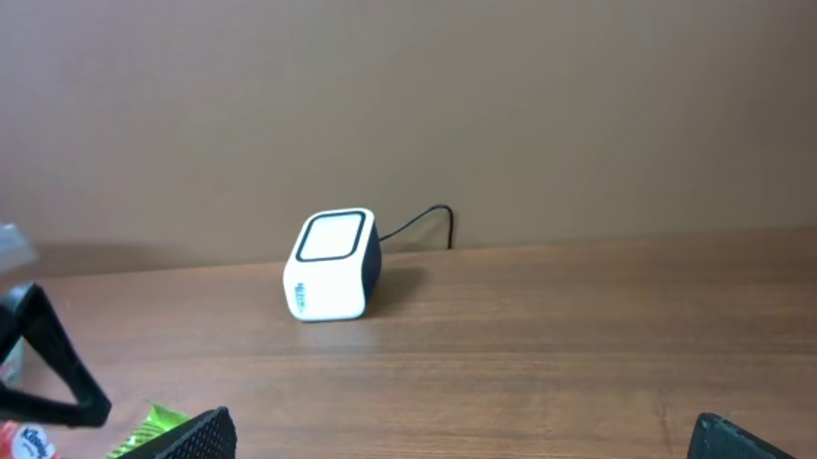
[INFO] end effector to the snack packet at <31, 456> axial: 18.4 cm.
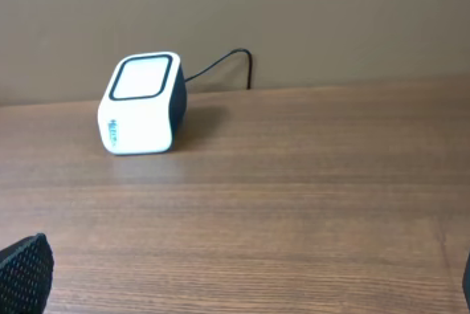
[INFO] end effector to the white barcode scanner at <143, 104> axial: 38.0 cm.
